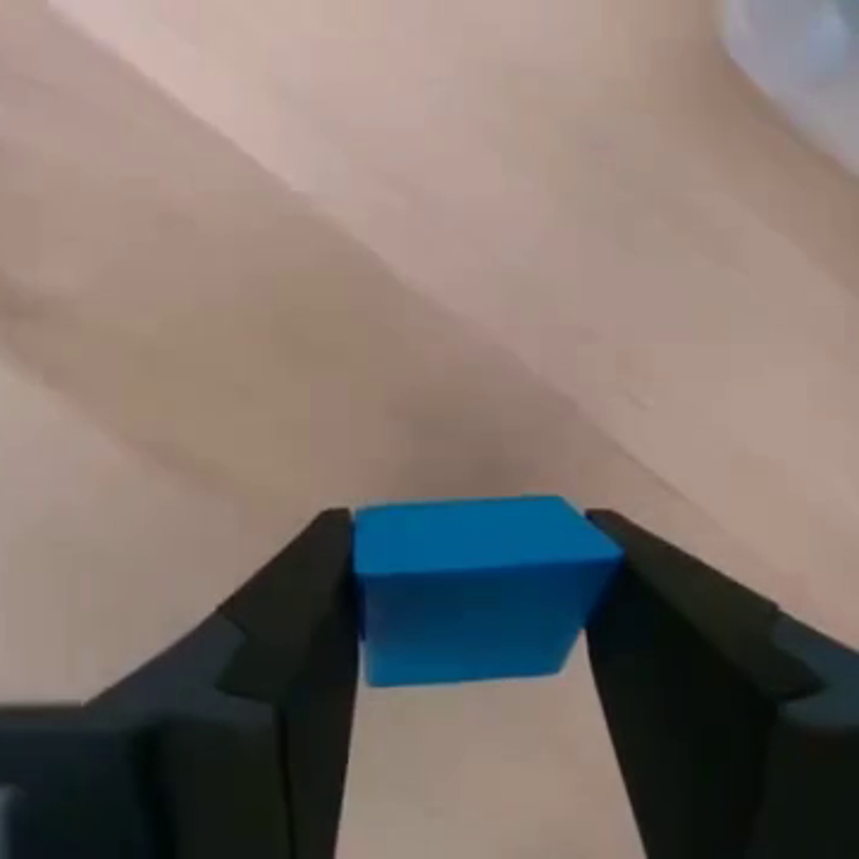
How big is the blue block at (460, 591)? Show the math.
Physical span ≈ 2.8 cm
Opposite edges: (360, 597), (608, 584)
Span in the image = √((608 - 360)² + (597 - 584)²) = 248 px
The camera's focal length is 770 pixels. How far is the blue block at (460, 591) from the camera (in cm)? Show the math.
Distance = focal length · physical span / span in the image = 770 · 2.8 / 248 = 8.7 cm
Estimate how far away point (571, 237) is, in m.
0.122
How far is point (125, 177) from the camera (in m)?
0.115
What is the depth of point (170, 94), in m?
0.114
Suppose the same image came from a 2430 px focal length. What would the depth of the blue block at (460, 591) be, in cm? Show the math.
Distance = focal length · physical span / span in the image = 2430 · 2.8 / 248 = 27.4 cm
